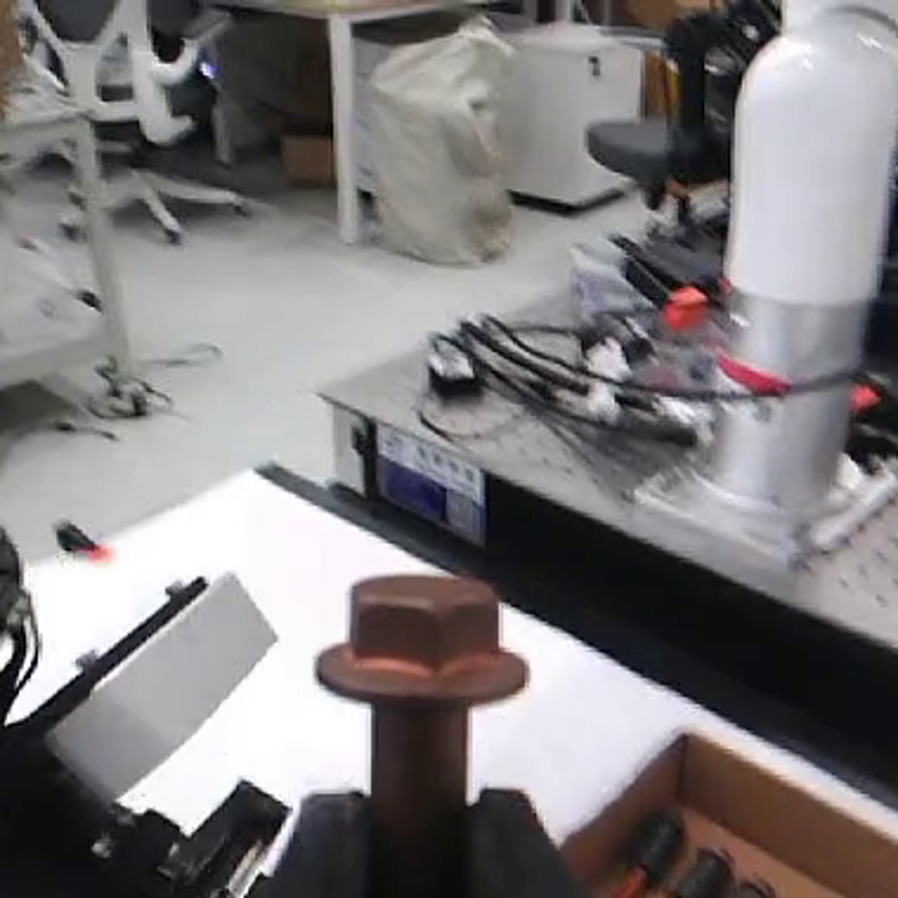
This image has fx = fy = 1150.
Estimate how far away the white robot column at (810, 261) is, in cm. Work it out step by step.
Actual span ≈ 9.5 cm
Edge pixels: (729, 246), (878, 275)
Span in the image = √((878 - 729)² + (275 - 246)²) = 152 px
Depth = focal length × actual span / span in the image = 1150 × 9.5 / 152 = 71.9 cm
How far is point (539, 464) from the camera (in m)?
0.896
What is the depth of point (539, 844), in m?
0.094
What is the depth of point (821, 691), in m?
0.739
